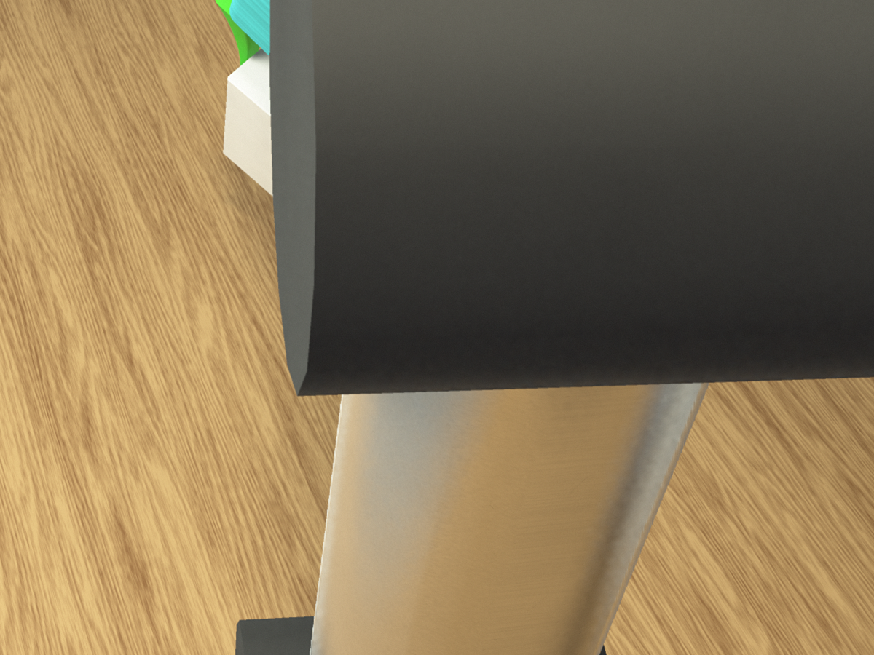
sensor-to-spot at (526, 403) distance	0.369 meters.
shallower of the spot at (443, 16) and the spot at (229, 144)	The spot at (443, 16).
the spot at (435, 247) depth value	0.309 meters.
which nearer the spot at (266, 127) or the spot at (445, 607)	The spot at (445, 607).
the spot at (266, 155) distance from viewpoint	1.043 meters.
